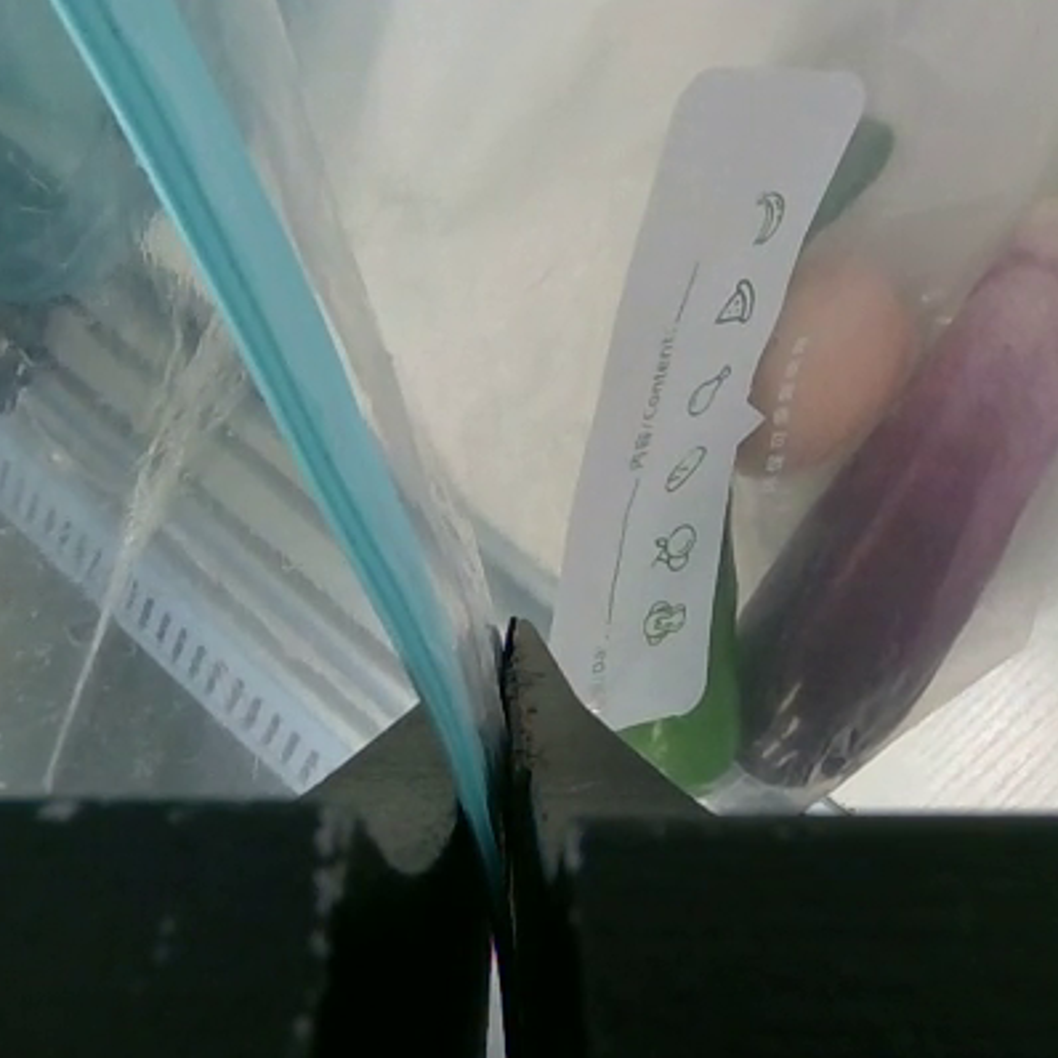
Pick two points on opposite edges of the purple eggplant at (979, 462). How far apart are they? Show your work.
True size ≈ 4.1 cm
Opposite edges: (894, 406), (1029, 496)
Size in the image = sqrt((1029 - 894)^2 + (496 - 406)^2) = 162 px
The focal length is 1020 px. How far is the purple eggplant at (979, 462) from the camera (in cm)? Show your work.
Distance = focal length * true size / size in the image = 1020 * 4.1 / 162 = 25.8 cm
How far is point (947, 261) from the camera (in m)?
0.266
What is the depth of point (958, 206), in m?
0.262
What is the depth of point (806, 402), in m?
0.273
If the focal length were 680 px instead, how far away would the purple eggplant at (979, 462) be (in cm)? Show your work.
Distance = focal length * true size / size in the image = 680 * 4.1 / 162 = 17.2 cm
